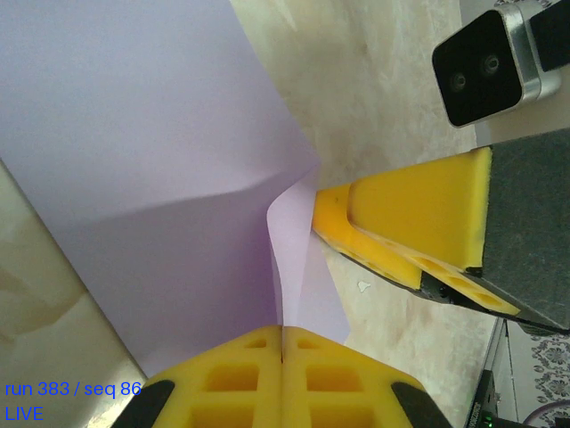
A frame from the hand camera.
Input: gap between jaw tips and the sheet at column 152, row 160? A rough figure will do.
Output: 65 millimeters.
